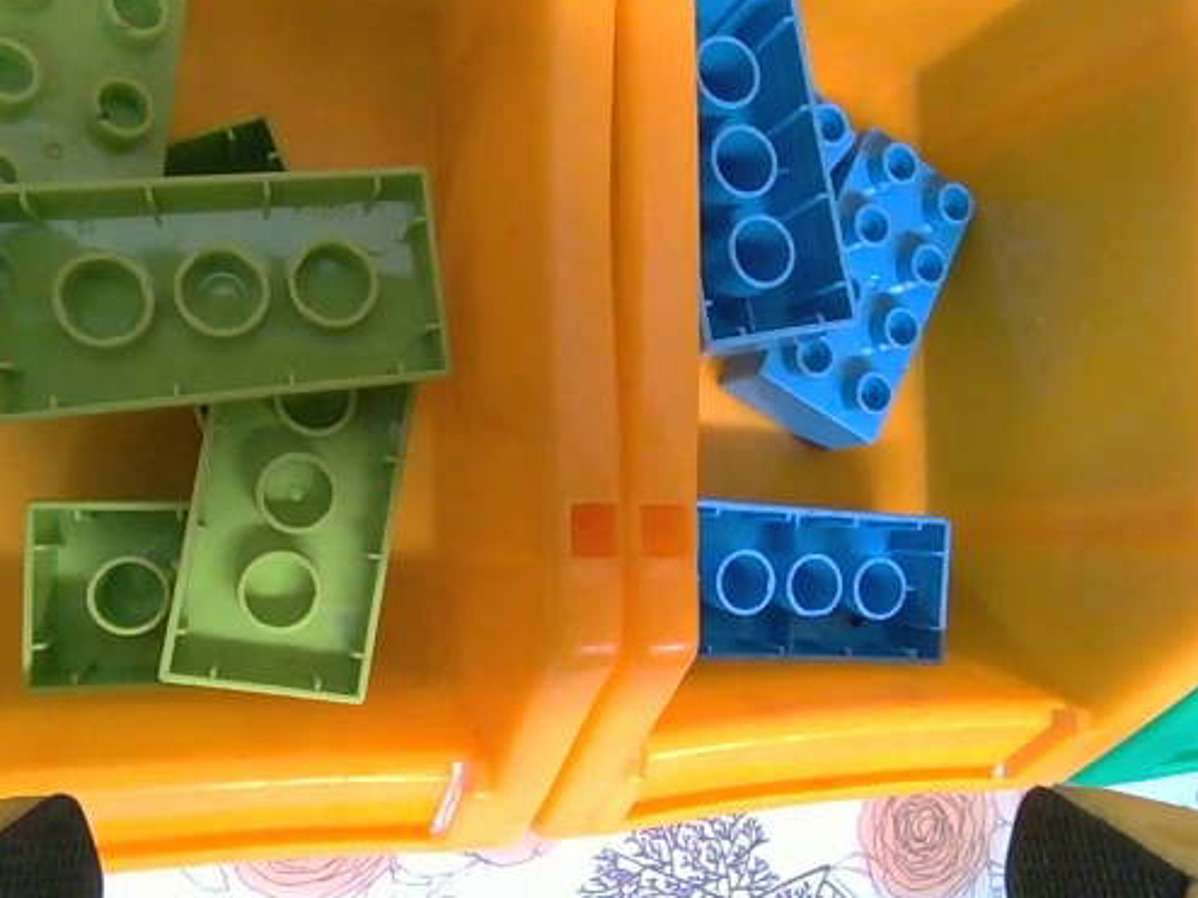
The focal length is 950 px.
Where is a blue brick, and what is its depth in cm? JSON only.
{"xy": [826, 383], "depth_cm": 19.9}
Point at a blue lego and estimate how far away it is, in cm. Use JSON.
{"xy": [799, 582], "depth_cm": 19.5}
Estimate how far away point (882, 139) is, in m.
0.21
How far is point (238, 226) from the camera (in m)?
0.14
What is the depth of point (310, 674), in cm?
15.0
